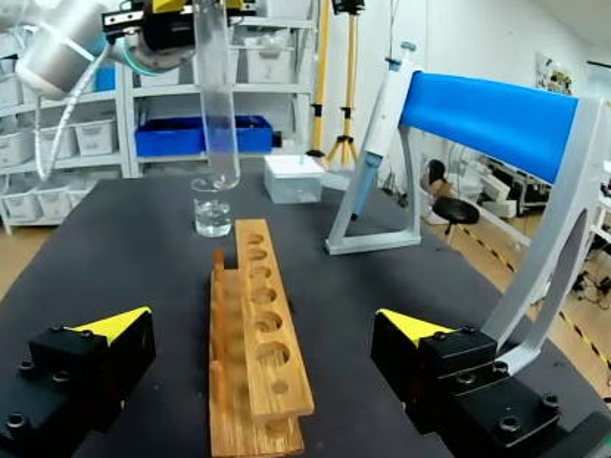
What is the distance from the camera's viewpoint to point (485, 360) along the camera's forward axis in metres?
0.074

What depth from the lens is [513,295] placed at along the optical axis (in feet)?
0.601

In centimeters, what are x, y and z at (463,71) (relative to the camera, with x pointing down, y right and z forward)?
(-153.9, 166.4, 258.3)

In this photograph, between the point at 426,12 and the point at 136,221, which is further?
the point at 426,12

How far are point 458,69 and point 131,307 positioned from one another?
3.308 metres

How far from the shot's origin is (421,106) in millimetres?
315

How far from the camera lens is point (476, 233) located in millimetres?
2309

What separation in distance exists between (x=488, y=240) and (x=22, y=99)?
3.625 metres

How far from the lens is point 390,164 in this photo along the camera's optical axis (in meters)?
2.784

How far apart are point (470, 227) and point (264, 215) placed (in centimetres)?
236.4

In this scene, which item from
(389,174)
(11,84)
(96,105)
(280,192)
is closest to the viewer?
(280,192)

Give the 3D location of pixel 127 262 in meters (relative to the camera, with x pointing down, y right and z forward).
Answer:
(0.053, -0.253, 0.393)

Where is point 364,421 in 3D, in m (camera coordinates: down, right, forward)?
(0.164, 0.055, 0.226)

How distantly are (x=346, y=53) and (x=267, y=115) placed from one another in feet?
2.724

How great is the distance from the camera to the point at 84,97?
139.4cm

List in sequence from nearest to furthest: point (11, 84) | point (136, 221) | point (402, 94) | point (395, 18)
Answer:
1. point (402, 94)
2. point (136, 221)
3. point (11, 84)
4. point (395, 18)

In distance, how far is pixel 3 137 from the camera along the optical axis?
1.279 m

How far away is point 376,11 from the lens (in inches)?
82.83

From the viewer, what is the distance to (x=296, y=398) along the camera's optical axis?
0.524 ft

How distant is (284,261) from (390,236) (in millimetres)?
181

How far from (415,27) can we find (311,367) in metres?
2.962

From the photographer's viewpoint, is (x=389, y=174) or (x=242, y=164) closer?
(x=242, y=164)

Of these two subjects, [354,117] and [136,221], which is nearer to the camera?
[136,221]
